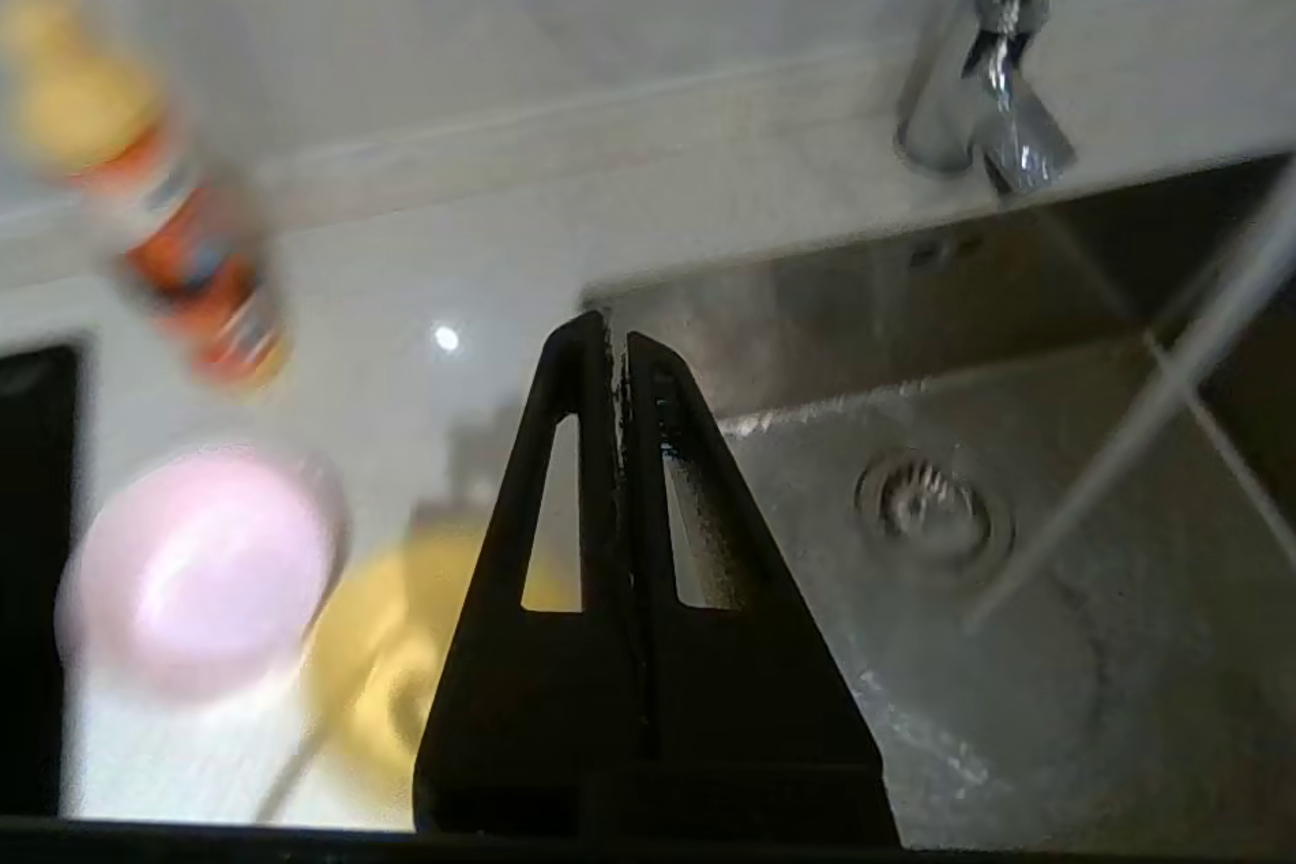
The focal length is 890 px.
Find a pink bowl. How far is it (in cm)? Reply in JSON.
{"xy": [199, 568], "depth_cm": 45.7}
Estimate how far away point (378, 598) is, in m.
0.411
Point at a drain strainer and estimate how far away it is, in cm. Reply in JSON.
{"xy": [932, 518], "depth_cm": 70.3}
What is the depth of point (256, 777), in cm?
40.9
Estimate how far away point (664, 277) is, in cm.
55.4
